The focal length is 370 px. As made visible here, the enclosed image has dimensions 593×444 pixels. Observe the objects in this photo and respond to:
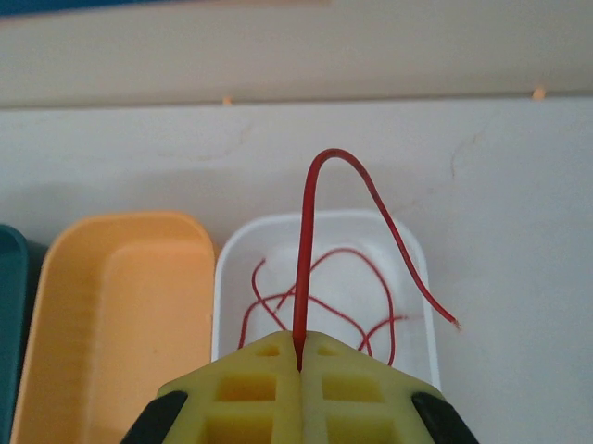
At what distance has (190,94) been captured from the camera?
417mm

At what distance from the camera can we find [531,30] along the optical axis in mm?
294

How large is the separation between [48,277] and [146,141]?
7.08 inches

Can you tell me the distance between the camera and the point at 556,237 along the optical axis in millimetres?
313

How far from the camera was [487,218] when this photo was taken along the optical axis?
1.077 feet

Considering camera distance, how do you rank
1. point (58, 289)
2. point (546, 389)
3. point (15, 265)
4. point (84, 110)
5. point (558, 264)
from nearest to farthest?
1. point (546, 389)
2. point (558, 264)
3. point (58, 289)
4. point (15, 265)
5. point (84, 110)

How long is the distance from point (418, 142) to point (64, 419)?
420mm

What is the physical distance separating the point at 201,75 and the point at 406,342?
0.331 metres

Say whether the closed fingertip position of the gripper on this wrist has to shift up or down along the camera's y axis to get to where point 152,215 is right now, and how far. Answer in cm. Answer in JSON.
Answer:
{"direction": "up", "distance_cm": 4.0}

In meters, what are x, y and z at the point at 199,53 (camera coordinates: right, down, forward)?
(-0.092, -0.164, 0.352)

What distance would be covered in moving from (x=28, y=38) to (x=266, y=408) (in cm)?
43.9

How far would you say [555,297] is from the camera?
30.1 cm

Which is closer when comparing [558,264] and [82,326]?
[558,264]

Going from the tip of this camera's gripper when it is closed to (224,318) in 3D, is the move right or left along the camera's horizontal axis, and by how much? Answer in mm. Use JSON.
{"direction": "left", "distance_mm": 57}

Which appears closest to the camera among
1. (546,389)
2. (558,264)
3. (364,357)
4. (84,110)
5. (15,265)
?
(364,357)

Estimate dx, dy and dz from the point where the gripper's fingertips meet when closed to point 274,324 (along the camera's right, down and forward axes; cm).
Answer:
(-2.0, 6.0, 24.0)

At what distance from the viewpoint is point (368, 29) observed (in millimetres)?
306

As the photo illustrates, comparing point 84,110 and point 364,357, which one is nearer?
point 364,357

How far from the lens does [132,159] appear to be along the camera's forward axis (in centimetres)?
41.6

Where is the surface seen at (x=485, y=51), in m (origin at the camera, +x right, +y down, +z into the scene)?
(0.169, -0.151, 0.319)

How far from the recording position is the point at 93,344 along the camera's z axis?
14.05 inches

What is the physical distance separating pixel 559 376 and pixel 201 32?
41.7 cm

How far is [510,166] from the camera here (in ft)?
1.106

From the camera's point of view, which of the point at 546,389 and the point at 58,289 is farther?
the point at 58,289

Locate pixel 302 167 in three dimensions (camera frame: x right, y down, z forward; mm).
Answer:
(8, -56, 375)

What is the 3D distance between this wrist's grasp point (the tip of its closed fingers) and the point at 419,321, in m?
0.213

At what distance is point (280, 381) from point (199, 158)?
14.25 inches
